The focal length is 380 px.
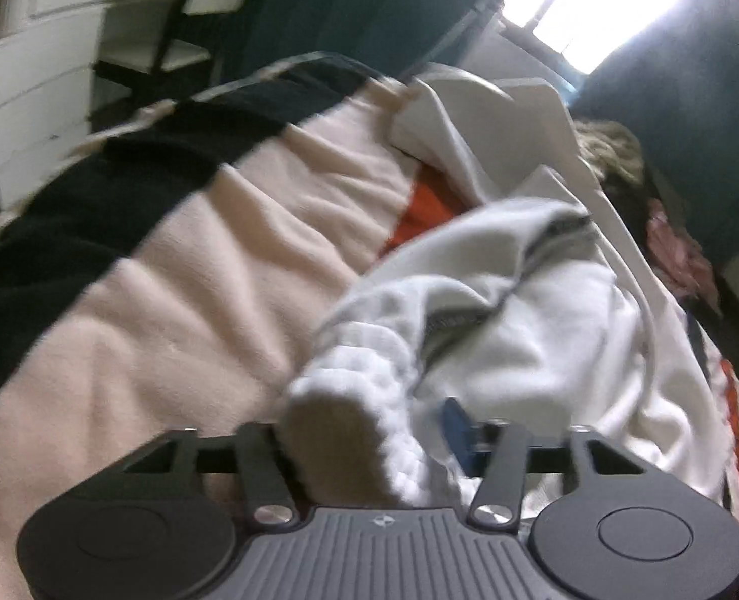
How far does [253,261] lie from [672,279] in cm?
147.2

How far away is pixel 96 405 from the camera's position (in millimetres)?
115

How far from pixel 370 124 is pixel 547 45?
1.509 metres

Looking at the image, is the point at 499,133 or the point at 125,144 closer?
the point at 125,144

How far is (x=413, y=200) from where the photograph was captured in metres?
0.339

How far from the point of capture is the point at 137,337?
0.141 m

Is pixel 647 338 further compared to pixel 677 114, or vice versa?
pixel 677 114

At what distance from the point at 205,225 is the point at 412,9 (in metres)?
1.468

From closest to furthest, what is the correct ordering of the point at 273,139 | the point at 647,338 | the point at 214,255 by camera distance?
1. the point at 214,255
2. the point at 273,139
3. the point at 647,338

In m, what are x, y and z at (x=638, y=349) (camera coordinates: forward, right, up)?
(0.316, 0.279, -0.048)

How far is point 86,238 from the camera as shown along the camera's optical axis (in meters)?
0.157

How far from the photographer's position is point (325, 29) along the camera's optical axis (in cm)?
125.9

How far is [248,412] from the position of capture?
148 mm

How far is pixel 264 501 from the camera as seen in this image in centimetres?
6.7

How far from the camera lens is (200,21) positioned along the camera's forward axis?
95.4 centimetres

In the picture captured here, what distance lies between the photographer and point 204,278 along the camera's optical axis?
17.8 centimetres

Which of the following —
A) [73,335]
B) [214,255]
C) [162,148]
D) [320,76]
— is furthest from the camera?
[320,76]

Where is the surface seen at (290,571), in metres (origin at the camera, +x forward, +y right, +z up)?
(0.049, -0.014, -0.044)

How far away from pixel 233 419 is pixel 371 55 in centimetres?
156.3

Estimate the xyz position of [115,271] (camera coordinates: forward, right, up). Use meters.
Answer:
(0.152, -0.124, 0.015)

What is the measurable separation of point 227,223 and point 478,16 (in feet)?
4.490

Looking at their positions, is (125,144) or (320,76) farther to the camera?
(320,76)

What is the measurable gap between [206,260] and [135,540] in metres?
0.158
